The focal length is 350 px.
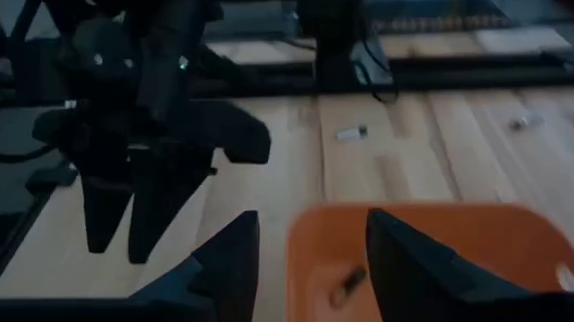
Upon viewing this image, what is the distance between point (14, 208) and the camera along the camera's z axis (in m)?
0.403

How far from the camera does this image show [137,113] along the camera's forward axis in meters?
0.213

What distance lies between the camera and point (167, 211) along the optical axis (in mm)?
228

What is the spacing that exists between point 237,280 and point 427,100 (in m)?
0.500

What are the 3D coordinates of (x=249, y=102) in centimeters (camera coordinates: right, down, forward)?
(-5.6, -8.7, 53.0)

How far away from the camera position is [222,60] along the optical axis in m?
0.513

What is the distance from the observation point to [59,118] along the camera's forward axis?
9.77 inches

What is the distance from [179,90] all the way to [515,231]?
0.278 m

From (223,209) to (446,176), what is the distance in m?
0.254

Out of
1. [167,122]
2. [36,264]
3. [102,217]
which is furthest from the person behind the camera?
[36,264]

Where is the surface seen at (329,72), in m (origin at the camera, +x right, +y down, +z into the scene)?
(0.063, -0.132, 0.533)

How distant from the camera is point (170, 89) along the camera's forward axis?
0.216m

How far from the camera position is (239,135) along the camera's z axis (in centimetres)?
20.7

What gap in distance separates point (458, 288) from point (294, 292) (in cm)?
22.4

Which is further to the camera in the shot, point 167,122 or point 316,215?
point 316,215

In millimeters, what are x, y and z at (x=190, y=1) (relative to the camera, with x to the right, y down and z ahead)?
(-68, -112, 246)

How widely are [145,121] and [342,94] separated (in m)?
0.371

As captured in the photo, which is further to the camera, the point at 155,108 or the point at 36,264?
the point at 36,264

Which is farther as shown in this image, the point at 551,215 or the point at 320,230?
the point at 551,215

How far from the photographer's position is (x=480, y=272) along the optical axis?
68 millimetres

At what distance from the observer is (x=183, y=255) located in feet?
1.152

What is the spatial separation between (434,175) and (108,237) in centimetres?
34.2

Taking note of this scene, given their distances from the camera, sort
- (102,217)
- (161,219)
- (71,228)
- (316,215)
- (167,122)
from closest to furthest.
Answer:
(167,122), (161,219), (102,217), (316,215), (71,228)
